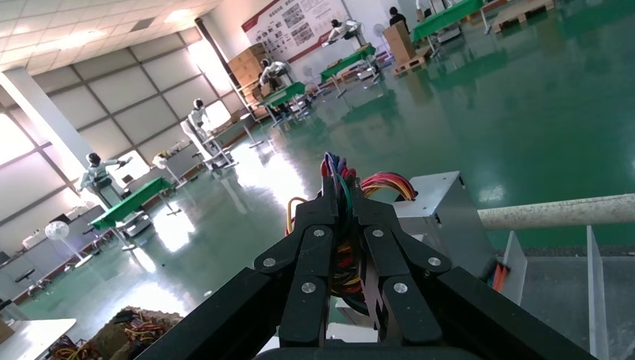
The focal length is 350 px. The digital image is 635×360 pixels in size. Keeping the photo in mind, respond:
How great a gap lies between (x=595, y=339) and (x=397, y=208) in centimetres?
20.3

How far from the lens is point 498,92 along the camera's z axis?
3546 mm

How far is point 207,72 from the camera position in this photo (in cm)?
948.8

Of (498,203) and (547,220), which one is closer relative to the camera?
(547,220)

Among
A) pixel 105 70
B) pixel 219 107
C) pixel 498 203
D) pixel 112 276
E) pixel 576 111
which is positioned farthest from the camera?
pixel 219 107

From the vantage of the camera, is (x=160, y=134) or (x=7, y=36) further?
(x=160, y=134)

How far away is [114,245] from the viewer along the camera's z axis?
6213 mm

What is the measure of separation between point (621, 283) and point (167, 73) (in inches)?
387.45

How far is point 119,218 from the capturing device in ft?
18.429

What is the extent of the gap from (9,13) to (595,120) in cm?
686.8

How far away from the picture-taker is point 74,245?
6171 mm

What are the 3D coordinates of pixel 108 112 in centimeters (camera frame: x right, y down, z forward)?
(-472.5, -152.4, 773.9)

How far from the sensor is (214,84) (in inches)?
376.61

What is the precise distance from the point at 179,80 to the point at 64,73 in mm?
2496

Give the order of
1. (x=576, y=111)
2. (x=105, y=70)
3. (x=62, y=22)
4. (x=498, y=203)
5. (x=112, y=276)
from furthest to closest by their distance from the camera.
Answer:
1. (x=105, y=70)
2. (x=62, y=22)
3. (x=112, y=276)
4. (x=576, y=111)
5. (x=498, y=203)

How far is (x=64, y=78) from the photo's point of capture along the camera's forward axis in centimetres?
724.0

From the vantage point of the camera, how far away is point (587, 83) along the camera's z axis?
2802mm

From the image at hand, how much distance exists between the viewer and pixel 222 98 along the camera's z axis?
31.250 ft

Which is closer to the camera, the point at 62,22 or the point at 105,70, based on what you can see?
the point at 62,22

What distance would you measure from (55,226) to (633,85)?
7.870 m

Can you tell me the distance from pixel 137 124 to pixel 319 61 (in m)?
4.775

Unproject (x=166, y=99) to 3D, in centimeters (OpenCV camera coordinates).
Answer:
(-381.5, -204.7, 870.1)

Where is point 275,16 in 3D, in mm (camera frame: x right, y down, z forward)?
(-1069, -4160, 8805)
